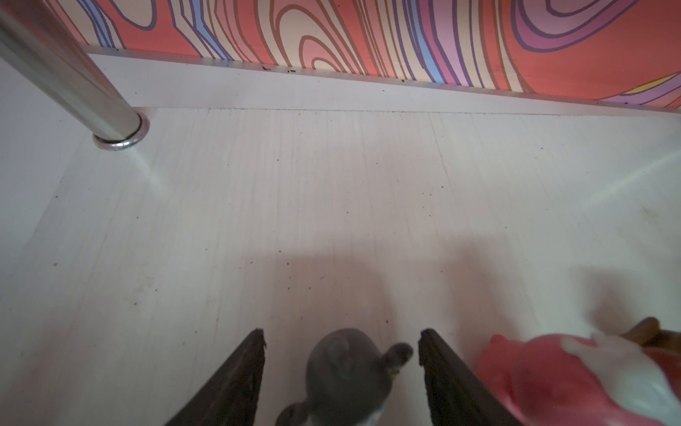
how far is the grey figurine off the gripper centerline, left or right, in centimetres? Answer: right: 0.1
